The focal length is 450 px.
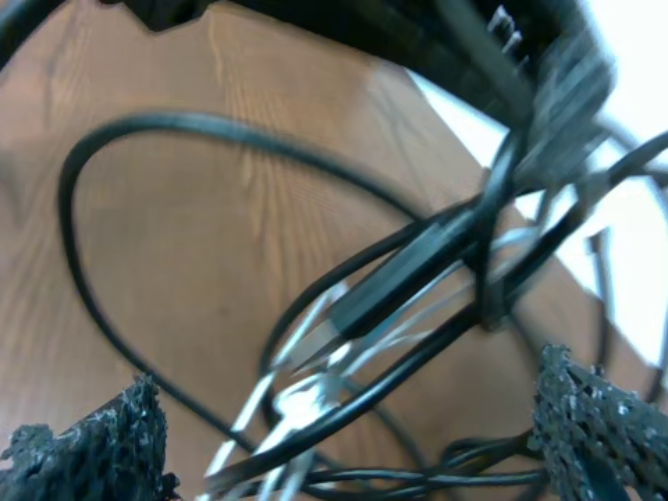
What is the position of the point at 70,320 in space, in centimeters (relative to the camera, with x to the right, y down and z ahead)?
(-17.5, 4.7, 29.8)

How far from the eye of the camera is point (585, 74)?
0.078 metres

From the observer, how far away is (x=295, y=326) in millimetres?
347

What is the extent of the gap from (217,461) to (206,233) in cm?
19.5

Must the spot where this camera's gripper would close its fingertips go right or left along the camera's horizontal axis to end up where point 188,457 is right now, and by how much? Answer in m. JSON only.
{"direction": "left", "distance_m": 0.083}

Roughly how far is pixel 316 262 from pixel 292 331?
0.267ft

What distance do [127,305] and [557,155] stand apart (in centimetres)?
30.7

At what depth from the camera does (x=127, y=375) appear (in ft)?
0.931

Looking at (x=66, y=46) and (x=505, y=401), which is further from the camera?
(x=66, y=46)

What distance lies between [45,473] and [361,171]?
1.621 ft

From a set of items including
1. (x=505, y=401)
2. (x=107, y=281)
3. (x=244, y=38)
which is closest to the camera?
(x=107, y=281)

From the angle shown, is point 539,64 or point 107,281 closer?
point 539,64

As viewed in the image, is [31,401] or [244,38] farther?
[244,38]

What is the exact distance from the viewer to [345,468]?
279 millimetres

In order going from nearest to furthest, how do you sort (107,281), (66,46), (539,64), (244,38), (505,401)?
1. (539,64)
2. (107,281)
3. (505,401)
4. (66,46)
5. (244,38)

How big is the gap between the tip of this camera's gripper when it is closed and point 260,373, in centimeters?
22.6

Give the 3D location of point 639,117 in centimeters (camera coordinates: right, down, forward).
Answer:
(30.0, -13.1, 44.0)

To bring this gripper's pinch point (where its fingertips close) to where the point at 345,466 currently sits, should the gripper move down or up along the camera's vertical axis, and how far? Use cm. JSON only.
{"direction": "down", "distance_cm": 10.0}

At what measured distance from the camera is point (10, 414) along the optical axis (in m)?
0.249

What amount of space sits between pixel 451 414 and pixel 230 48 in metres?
0.611

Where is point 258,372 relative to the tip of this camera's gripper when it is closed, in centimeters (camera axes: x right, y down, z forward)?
(-5.2, 4.9, 21.5)

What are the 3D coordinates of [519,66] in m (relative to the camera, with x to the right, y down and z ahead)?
(0.033, -0.033, 0.080)

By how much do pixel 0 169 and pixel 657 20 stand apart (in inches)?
24.02

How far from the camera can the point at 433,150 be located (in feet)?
2.062

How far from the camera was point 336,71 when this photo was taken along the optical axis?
736 millimetres

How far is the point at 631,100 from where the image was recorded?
1.467 ft

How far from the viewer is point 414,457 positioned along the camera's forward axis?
29.8cm
